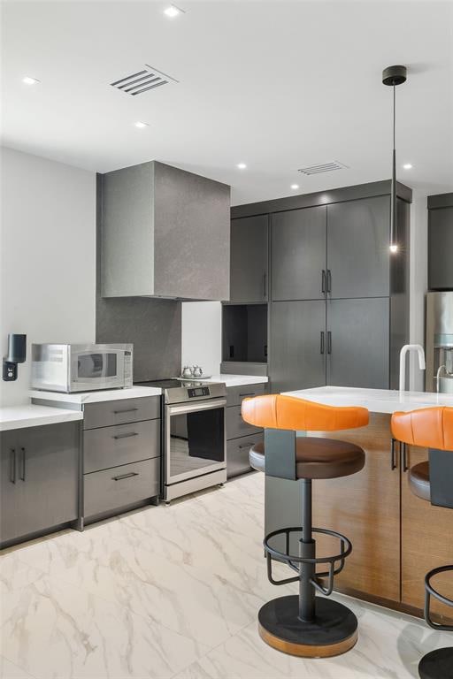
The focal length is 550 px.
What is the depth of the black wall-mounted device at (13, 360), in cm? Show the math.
Endpoints: (17, 333), (12, 381)
Physical size ≈ 32.0 cm
Size in the image = √((17 - 12)² + (381 - 333)²) = 48 px
Depth = focal length × physical size / size in the image = 550 × 32.0 / 48 = 366.7 cm
